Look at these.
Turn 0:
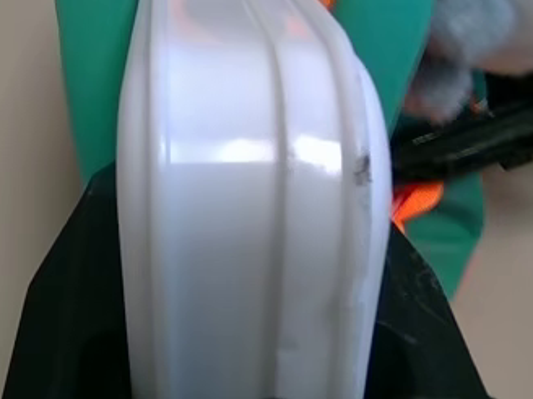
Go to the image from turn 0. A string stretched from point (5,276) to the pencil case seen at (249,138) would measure 0.283 metres.
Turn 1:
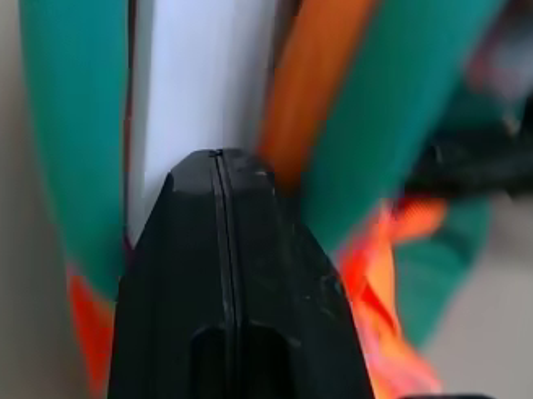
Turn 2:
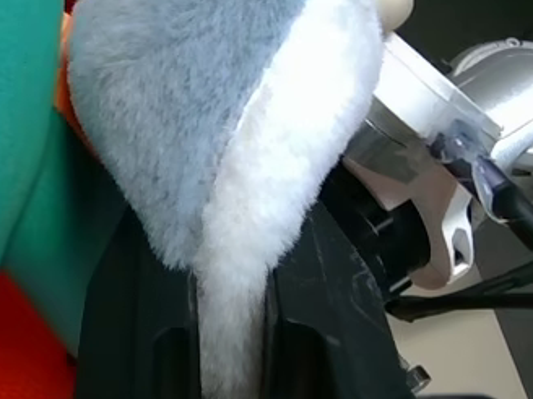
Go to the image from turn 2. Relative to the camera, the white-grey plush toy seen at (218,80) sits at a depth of 0.087 metres.
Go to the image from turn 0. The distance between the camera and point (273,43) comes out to 0.076 metres.
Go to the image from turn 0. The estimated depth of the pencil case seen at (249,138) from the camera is 0.068 metres.
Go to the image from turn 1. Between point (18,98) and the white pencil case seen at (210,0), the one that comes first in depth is the white pencil case seen at (210,0).
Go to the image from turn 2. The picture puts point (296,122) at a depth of 0.089 metres.
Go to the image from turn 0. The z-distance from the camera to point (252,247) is 0.069 metres.
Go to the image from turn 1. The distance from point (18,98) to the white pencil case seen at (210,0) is 0.231 metres.
